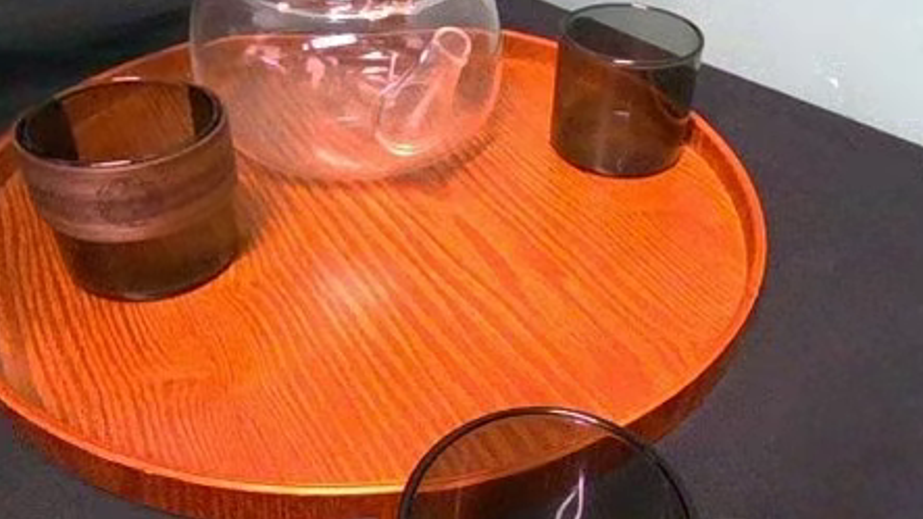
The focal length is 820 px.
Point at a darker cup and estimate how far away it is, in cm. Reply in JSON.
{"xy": [103, 130], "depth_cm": 31.5}
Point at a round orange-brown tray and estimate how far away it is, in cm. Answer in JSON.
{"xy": [403, 307], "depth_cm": 30.7}
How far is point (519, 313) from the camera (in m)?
0.307
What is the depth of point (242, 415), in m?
0.262
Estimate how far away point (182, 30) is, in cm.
49.7
